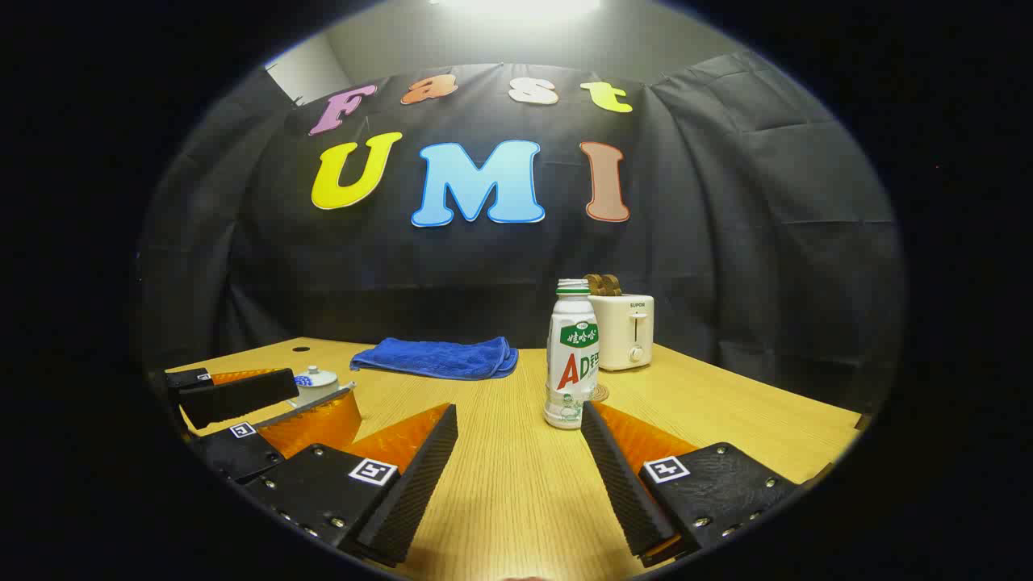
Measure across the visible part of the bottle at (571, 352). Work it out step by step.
True size ≈ 5.8 cm
Endpoints: (547, 352), (598, 354)
Apparent size = √((598 − 547)² + (354 − 352)²) = 51 px
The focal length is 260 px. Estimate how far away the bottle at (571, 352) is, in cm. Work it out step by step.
Depth = focal length × true size ÷ apparent size = 260 × 5.8 ÷ 51 = 29.6 cm
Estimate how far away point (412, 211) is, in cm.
63.6
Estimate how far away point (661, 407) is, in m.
0.302
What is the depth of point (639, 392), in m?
0.368
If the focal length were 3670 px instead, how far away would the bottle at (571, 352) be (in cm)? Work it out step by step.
Depth = focal length × true size ÷ apparent size = 3670 × 5.8 ÷ 51 = 417.4 cm
